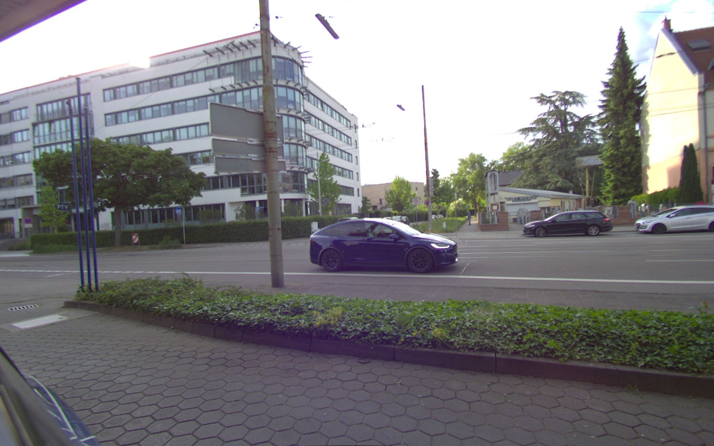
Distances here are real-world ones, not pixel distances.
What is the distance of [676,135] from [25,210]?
7318cm

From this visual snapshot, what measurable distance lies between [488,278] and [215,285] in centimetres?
757

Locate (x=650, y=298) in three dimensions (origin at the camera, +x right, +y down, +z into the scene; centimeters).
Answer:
(524, 130, 650)

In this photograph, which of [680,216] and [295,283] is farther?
[680,216]

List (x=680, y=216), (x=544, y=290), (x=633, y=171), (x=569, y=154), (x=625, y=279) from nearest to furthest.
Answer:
(x=544, y=290) → (x=625, y=279) → (x=680, y=216) → (x=633, y=171) → (x=569, y=154)

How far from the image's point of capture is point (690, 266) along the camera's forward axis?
9.67 m

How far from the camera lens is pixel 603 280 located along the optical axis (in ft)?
28.7

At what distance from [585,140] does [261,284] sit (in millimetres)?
80257

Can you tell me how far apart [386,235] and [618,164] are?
38870 millimetres

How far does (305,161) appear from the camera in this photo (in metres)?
44.3

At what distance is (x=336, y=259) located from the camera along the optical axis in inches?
478

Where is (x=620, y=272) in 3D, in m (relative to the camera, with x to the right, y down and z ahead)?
(6.86, 1.27, 9.45)

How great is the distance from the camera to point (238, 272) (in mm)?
13763

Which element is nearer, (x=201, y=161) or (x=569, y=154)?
(x=201, y=161)

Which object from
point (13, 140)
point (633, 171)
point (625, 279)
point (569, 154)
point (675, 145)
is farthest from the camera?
point (569, 154)

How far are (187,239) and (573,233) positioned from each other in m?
31.1

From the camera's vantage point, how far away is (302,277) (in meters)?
11.8

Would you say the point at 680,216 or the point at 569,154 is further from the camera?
the point at 569,154

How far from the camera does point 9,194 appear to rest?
54.4 metres

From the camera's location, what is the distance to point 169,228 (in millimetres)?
42028

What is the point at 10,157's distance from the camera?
54034 millimetres

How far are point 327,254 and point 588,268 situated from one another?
7.59 m

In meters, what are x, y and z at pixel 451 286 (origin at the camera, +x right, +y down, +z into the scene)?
(2.44, 1.54, 9.08)
